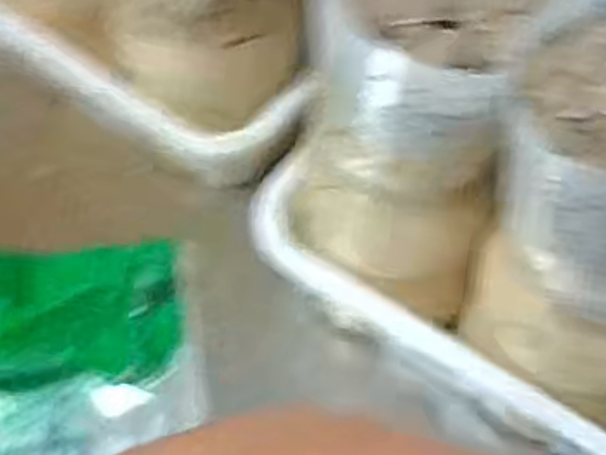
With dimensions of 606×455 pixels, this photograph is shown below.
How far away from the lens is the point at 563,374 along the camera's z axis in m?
0.615

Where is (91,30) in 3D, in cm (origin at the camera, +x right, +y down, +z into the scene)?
(-15.1, -14.4, 75.4)

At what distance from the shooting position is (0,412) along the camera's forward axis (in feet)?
2.351

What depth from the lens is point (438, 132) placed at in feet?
1.728

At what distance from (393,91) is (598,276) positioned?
0.478 feet

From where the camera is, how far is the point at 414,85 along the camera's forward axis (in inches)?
19.89

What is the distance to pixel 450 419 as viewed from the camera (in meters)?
0.729

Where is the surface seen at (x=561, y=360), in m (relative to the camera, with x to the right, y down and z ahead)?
(0.155, 0.079, 0.602)

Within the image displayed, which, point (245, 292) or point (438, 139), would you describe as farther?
point (245, 292)

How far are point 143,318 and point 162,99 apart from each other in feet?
0.523

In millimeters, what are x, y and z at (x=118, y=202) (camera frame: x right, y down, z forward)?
(-134, -20, 781)

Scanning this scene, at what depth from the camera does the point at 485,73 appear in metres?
0.484

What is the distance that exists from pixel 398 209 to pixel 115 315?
0.243m

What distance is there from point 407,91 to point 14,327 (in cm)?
35.3

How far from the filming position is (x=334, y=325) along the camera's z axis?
30.02 inches

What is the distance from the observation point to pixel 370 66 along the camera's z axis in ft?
1.685

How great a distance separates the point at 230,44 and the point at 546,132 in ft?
1.087
